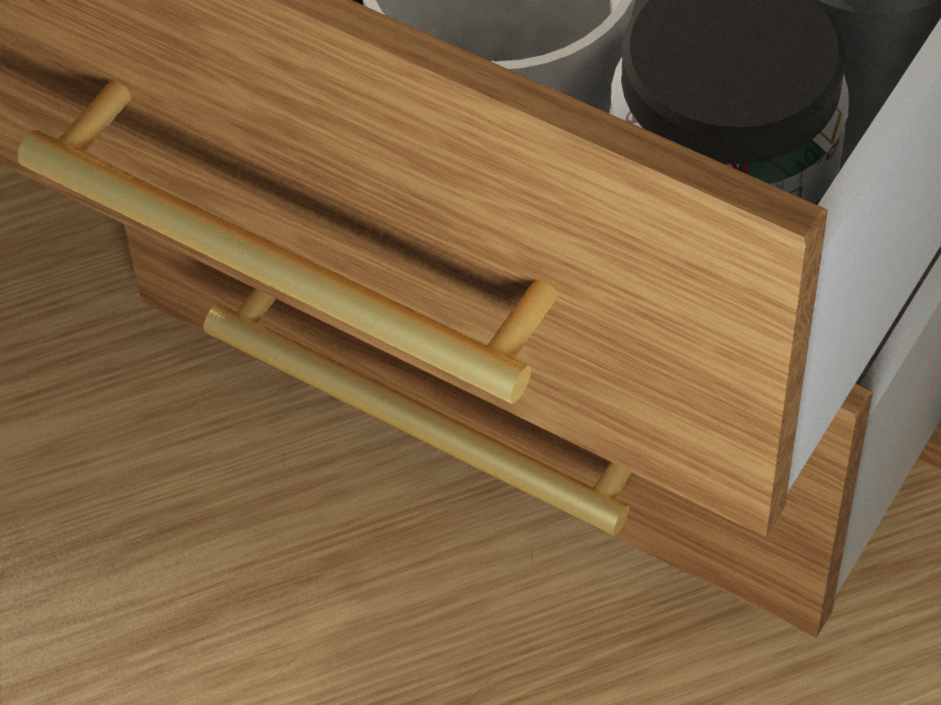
pixel (365, 198) camera depth - 72 centimetres
estimated depth of pixel (737, 92) - 68 centimetres
distance from camera to pixel (153, 304) - 98 centimetres
camera range to pixel (159, 369) - 99 centimetres
shallower of pixel (922, 164) and pixel (901, 477) - Pixel (922, 164)
measured depth of pixel (702, 510) - 88 centimetres
